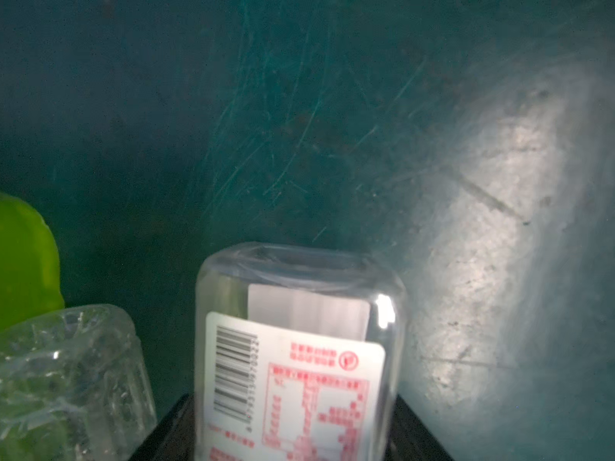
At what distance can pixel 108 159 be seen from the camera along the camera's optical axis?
0.116m

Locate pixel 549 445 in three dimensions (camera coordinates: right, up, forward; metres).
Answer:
(0.102, -0.085, 0.114)

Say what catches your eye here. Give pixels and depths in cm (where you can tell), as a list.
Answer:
- white label (316,379): 6.8 cm
- clear bottle (297,287)

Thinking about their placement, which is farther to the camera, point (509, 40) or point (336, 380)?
point (509, 40)

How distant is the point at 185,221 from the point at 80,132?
65 millimetres

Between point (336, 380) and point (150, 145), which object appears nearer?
point (336, 380)

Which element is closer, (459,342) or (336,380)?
(336,380)

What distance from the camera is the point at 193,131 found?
11.1 centimetres

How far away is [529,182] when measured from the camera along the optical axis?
0.339 ft

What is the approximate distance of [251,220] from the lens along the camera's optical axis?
11.4 centimetres

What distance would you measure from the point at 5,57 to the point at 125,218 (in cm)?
9.0

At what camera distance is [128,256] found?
12.1cm

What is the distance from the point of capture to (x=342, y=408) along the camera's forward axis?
6.8 cm

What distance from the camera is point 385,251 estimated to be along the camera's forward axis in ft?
0.363

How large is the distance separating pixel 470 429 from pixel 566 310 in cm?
6.0

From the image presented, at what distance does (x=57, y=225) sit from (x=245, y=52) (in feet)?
0.405

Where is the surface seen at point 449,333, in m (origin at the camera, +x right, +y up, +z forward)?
(0.059, -0.041, 0.112)

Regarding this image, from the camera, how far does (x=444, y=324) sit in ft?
0.366
